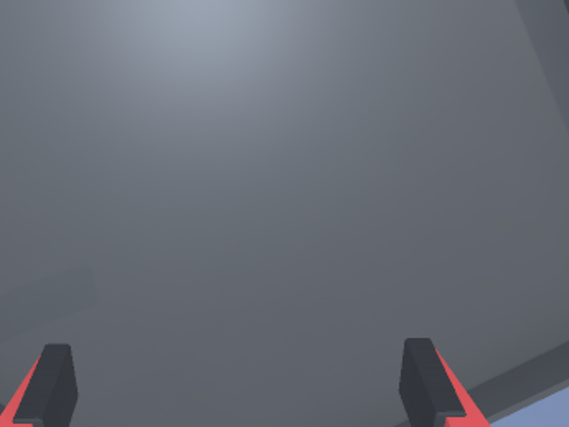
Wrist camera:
- In its own camera frame, must the tool tip rise or drop to point straight at the tray at (208,116)?
= up
- In its own camera frame, must the tool tip rise or drop to point straight at the surface at (93,422)?
= down
- How far left/right must the TCP travel to sit in line with the tray at (208,116), in mm? Positive means left.
= 10
- Is the gap between the fingertips and the surface at (551,347) smaller than 300mm? Return a boolean.
= true
- Estimate how much forward motion is left before the fingertips draw even with the tray at (208,116). Report lengths in mm.
= 104
